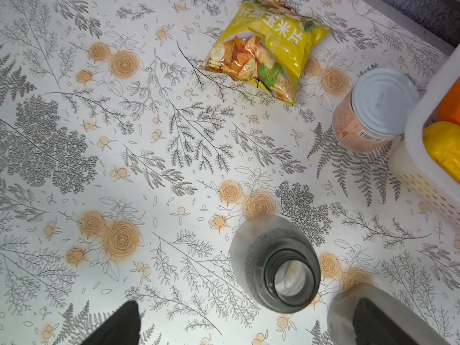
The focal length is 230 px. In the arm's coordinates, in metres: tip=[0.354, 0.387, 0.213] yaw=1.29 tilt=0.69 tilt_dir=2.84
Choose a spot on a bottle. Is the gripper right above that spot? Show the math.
Bottle: at (273, 255)
Spot straight below the gripper: (243, 262)
Gap right in the image ≈ 0.018 m
Gap up in the image ≈ 0.018 m
Image right, in the arm's axes = (cos(yaw), sin(yaw)) = (cos(1.29), sin(1.29)) = (0.277, 0.961)
Image up, in the arm's axes = (-sin(yaw), cos(yaw)) = (-0.961, 0.277)
Move = gap right × image right + gap up × image up = 0.018 × (0.277, 0.961) + 0.018 × (-0.961, 0.277) = (-0.012, 0.022) m
New position = tip + move = (0.354, 0.387) + (-0.012, 0.022) = (0.342, 0.409) m
Length of the move = √((-0.012)² + 0.022²) = 0.025 m
Lined up (within 0.02 m)? 0.025 ≥ 0.02, so no
